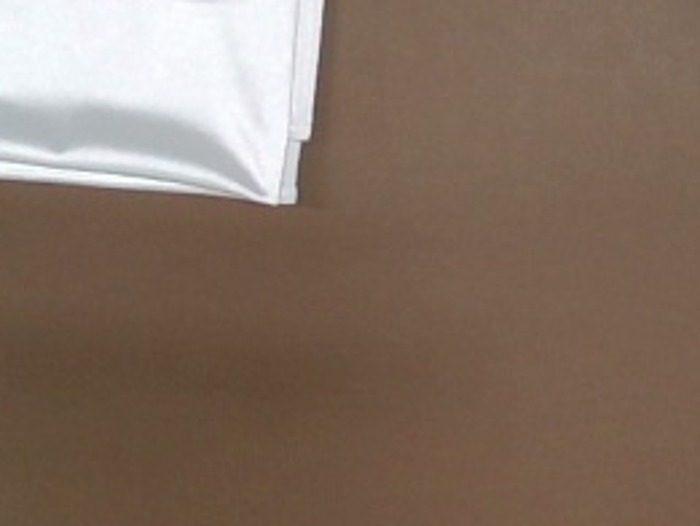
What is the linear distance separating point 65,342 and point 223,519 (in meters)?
0.145

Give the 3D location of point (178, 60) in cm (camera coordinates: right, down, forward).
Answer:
(-9.9, -11.8, 61.0)

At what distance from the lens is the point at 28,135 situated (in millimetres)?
621

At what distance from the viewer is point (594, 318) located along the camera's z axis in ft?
2.024

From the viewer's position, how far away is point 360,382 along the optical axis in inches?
24.97

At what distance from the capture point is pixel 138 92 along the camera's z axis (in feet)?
2.013

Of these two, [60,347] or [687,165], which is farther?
[60,347]

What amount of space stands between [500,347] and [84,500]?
10.76 inches

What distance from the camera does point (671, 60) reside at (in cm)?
59.1

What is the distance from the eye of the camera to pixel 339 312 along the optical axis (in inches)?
24.78

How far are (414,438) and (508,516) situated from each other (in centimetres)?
7.6

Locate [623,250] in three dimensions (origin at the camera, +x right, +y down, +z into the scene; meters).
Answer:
(0.164, -0.007, 0.609)

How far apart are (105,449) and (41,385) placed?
2.18 inches

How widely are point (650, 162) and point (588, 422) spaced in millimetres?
162

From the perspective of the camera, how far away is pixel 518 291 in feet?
2.029

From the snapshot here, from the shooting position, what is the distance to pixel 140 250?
0.634m

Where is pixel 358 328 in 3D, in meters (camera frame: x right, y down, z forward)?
(0.006, 0.039, 0.630)

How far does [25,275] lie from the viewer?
642mm

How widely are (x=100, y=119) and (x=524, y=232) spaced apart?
25.7cm

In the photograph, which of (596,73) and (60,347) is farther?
(60,347)
